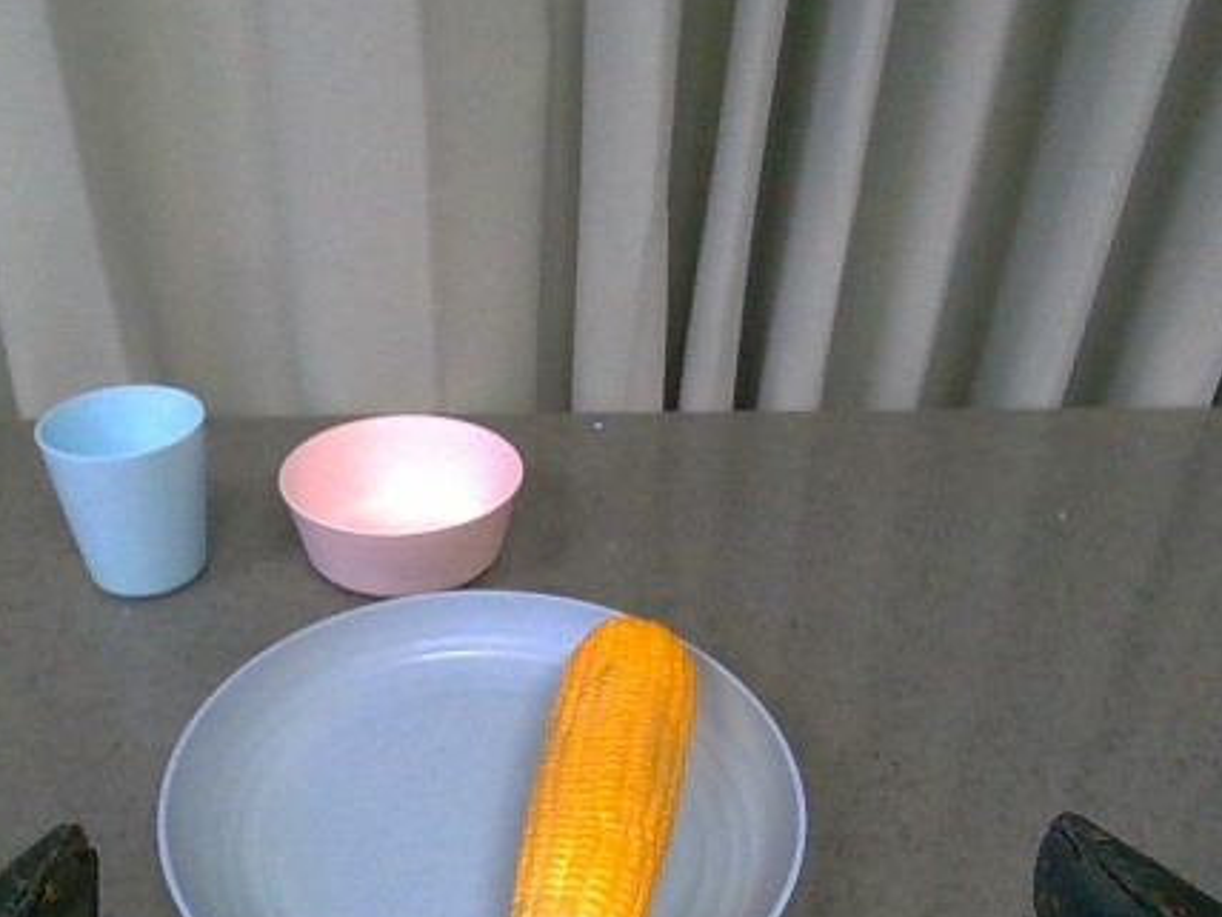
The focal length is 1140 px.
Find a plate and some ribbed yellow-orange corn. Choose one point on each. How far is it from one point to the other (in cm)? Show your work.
Plate: pixel (344, 795), depth: about 42.9 cm
Ribbed yellow-orange corn: pixel (623, 718), depth: about 39.6 cm
Gap in the image plane: about 10.6 cm
Depth gap = 42.9 - 39.6 = 3.3 cm
Distance = sqrt(gap in the image plane^2 + depth gap^2) = sqrt(10.6^2 + 3.3^2) = 11.1 cm
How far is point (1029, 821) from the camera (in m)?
0.424
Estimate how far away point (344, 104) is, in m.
0.606
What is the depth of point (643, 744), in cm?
38.9
